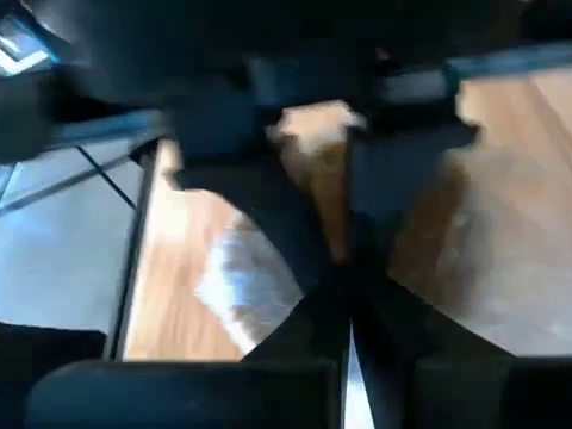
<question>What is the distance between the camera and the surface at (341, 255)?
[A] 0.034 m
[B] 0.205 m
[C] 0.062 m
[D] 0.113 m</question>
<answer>D</answer>
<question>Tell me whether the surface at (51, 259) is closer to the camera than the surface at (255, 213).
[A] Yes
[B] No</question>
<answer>B</answer>
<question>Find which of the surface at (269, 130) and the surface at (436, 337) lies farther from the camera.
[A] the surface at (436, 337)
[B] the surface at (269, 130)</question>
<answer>B</answer>
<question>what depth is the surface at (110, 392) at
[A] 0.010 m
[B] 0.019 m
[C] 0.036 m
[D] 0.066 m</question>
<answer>C</answer>
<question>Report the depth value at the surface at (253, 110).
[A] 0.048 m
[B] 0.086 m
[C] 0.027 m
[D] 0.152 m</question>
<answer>B</answer>
